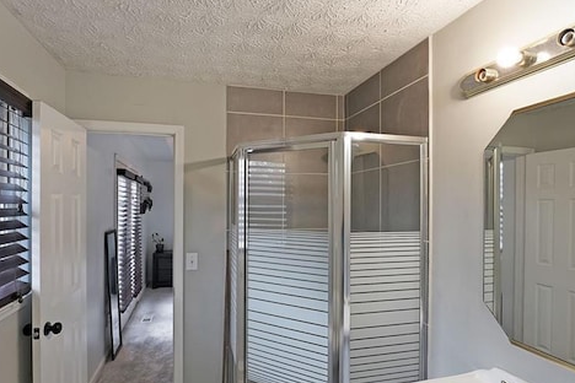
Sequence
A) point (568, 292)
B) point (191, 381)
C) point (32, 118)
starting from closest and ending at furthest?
1. point (568, 292)
2. point (32, 118)
3. point (191, 381)

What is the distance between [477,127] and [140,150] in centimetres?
481

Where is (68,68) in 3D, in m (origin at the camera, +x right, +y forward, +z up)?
(-1.48, 2.08, 0.82)

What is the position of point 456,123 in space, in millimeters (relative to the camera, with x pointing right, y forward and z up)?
(819, 1604, 327)

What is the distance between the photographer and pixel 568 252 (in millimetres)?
1139

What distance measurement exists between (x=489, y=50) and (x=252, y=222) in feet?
4.64

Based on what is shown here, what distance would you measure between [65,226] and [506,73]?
2.28 meters

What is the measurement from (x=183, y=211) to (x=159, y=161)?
464cm

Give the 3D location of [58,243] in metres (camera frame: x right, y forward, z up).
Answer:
(-1.24, 1.61, -0.28)

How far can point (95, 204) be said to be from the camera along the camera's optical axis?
9.02 feet

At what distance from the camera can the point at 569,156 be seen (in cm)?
115

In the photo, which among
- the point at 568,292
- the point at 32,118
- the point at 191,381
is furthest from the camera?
the point at 191,381

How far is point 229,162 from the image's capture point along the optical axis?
2379mm

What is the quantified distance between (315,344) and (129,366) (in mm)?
2318

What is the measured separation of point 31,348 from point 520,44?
2.69 meters

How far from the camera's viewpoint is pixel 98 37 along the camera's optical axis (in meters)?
1.71

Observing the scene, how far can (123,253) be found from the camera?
3886 mm

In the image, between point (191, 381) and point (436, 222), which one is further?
point (191, 381)

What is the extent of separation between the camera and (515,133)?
1.33m

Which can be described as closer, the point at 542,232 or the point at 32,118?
the point at 542,232

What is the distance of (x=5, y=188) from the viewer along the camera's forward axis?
1318 mm

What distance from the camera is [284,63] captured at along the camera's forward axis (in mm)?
2080
